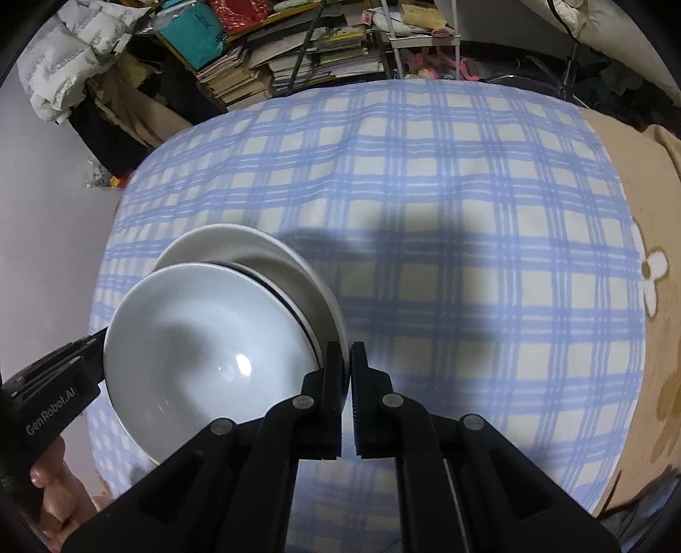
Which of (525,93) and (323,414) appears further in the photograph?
(525,93)

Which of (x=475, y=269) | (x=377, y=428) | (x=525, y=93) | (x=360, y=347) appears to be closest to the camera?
(x=377, y=428)

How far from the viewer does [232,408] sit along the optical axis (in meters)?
0.138

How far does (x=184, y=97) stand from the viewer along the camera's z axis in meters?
0.748

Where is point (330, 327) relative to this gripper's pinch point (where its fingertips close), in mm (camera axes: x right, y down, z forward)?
(-6, -13, 5)

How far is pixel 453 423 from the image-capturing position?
6.9 cm

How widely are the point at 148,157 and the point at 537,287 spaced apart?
0.720 meters

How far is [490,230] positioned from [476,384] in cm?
12.4

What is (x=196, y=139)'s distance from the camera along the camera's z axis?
0.353m

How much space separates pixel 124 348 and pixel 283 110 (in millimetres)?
336

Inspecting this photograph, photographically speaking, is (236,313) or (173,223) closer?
(236,313)

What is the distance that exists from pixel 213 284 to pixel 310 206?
0.150 metres

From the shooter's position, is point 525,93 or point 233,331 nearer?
point 233,331

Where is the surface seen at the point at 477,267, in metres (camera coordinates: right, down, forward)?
(0.109, -0.011, 0.187)

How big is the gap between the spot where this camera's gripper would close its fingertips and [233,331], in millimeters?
60

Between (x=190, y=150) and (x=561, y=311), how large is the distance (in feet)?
1.737

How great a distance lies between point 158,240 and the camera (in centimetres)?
31.4

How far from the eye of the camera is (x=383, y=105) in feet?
0.820

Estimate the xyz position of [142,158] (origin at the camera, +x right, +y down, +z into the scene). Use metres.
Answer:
(-0.840, -0.530, 0.791)

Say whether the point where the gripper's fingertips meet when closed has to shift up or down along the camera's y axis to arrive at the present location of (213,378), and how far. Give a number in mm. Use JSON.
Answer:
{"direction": "down", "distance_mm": 22}

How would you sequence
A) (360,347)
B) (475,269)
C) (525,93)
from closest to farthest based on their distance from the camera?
(360,347) → (475,269) → (525,93)

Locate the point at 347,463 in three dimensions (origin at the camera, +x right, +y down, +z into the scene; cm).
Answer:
(0.6, 15.6, 18.7)

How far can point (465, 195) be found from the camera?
201 millimetres

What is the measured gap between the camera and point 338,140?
0.257m

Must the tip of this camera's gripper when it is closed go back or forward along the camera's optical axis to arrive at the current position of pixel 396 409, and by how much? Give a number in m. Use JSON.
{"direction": "back", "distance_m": 0.057}

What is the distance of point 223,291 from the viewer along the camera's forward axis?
121 mm

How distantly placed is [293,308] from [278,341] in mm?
26
